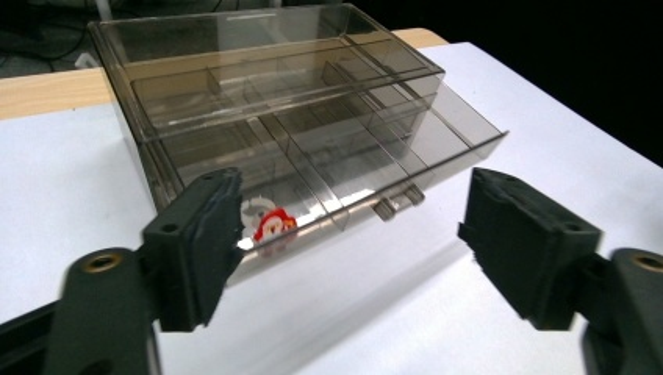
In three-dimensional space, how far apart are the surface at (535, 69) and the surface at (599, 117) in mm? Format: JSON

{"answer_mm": 191}

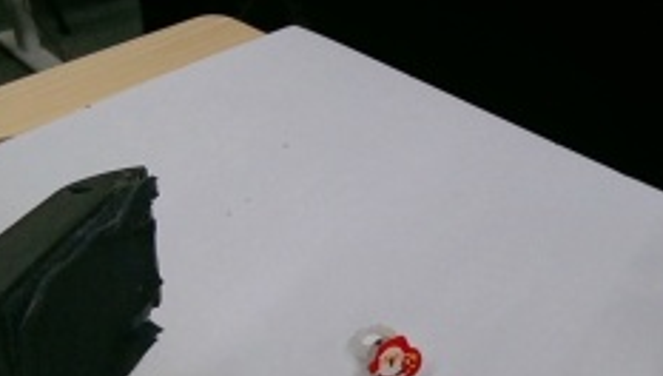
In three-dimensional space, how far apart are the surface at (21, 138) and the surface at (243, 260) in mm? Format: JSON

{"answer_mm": 168}

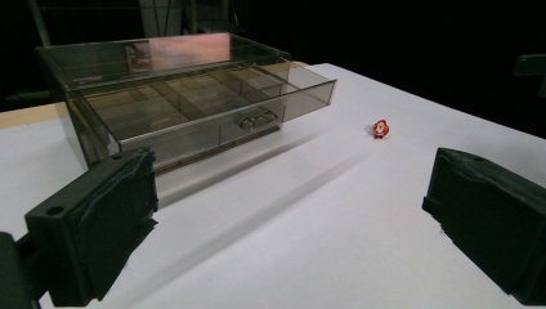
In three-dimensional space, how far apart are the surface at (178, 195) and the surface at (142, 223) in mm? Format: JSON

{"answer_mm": 193}

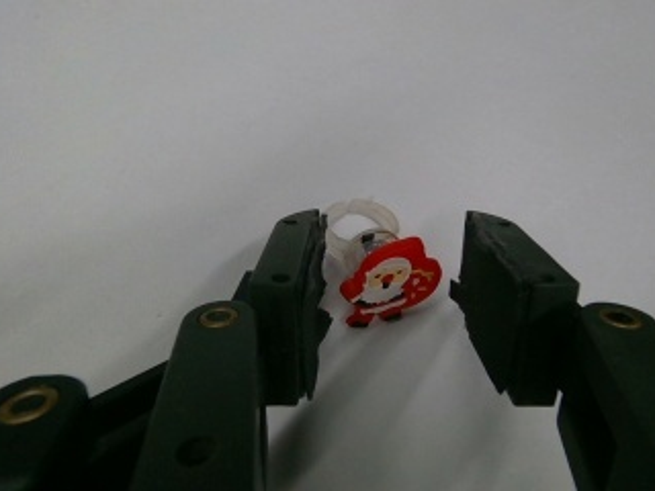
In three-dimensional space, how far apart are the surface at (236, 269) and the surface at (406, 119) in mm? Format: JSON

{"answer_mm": 74}

